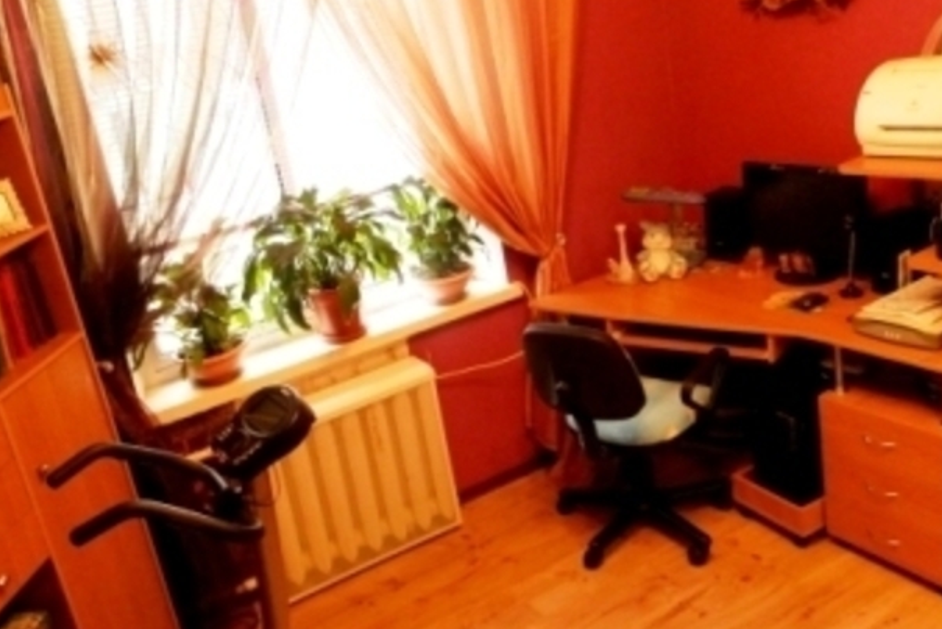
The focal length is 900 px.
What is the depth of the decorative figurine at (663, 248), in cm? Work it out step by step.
Edge pixels: (653, 222), (653, 282)
Physical span ~ 23.3 cm
Apparent span = 282 - 222 = 60 px
Depth = focal length * physical span / apparent span = 900 * 23.3 / 60 = 349.5 cm
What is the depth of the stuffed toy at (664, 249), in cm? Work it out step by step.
Edge pixels: (655, 222), (655, 281)
Physical span ~ 23.2 cm
Apparent span = 281 - 222 = 59 px
Depth = focal length * physical span / apparent span = 900 * 23.2 / 59 = 353.9 cm
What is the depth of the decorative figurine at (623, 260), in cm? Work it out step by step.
Edge pixels: (616, 224), (628, 283)
Physical span ~ 24.0 cm
Apparent span = sqrt((628 - 616)**2 + (283 - 224)**2) = 60 px
Depth = focal length * physical span / apparent span = 900 * 24.0 / 60 = 360.0 cm
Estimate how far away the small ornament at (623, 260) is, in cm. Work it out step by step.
Edge pixels: (617, 223), (629, 283)
Physical span ~ 24.3 cm
Apparent span = sqrt((629 - 617)**2 + (283 - 223)**2) = 61 px
Depth = focal length * physical span / apparent span = 900 * 24.3 / 61 = 358.5 cm
